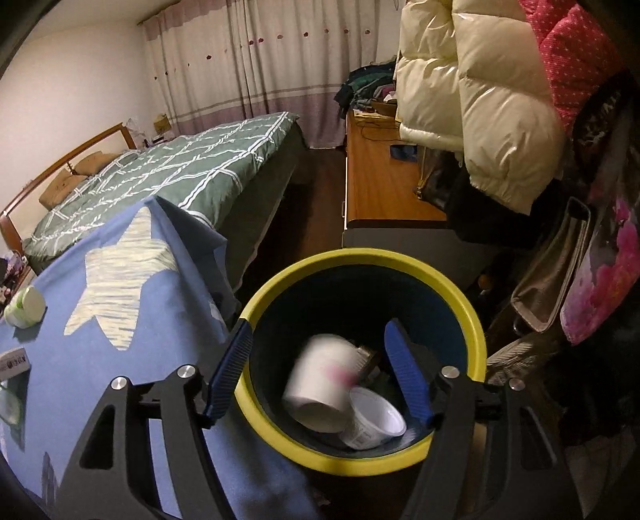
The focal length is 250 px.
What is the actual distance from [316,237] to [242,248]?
0.66m

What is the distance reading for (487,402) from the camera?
0.06m

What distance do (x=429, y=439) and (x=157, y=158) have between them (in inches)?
80.61

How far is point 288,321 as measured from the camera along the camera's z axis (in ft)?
0.92

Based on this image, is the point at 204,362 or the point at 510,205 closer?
the point at 204,362

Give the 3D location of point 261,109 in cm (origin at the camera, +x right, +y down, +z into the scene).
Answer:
(-65.8, -178.0, 242.1)

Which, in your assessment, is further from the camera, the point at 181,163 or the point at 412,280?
the point at 181,163

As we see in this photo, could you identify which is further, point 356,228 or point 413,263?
point 356,228

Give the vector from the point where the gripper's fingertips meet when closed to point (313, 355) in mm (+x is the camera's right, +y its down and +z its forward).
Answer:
(-5, 73, 145)

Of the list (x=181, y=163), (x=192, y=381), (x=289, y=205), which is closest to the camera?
(x=192, y=381)

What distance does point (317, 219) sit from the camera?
1.69 metres

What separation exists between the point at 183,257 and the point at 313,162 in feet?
7.93

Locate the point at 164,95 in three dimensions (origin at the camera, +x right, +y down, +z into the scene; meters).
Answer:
(-2.022, -2.204, 2.215)

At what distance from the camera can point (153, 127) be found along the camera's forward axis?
2.49m

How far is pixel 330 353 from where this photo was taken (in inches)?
10.88

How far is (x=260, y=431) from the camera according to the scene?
0.15 meters

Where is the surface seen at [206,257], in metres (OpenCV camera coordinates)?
(-0.237, -0.009, 0.488)

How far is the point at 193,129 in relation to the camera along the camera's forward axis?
8.393 ft

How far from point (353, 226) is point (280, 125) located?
4.332 ft

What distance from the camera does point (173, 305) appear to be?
0.633 feet

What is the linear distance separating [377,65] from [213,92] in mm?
1921

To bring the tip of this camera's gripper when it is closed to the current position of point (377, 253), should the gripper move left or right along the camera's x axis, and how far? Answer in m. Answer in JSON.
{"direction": "right", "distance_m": 0.068}

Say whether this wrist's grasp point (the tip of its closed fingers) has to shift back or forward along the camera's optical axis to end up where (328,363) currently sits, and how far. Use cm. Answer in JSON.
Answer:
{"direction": "forward", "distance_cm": 13.6}

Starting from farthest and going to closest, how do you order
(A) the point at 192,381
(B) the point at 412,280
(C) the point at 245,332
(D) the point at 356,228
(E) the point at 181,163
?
(E) the point at 181,163 → (D) the point at 356,228 → (B) the point at 412,280 → (C) the point at 245,332 → (A) the point at 192,381

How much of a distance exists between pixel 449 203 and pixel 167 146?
88.91 inches

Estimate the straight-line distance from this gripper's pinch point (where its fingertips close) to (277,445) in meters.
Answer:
0.10

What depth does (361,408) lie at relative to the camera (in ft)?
0.78
